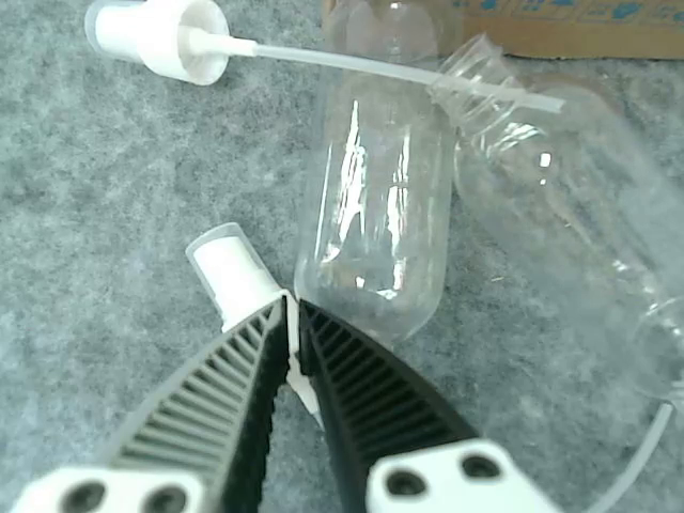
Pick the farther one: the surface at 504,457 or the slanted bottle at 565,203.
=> Comparing the surface at 504,457 with the slanted bottle at 565,203, the object at greater depth is the slanted bottle at 565,203.
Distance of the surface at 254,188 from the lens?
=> As far as I can tell, the surface at 254,188 is 6 inches from the camera.
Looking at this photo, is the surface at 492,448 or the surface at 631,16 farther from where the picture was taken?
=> As for the surface at 492,448 and the surface at 631,16, the farther away is the surface at 631,16.
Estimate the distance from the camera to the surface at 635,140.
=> Relative to the camera, the surface at 635,140 sits at a depth of 6 inches.
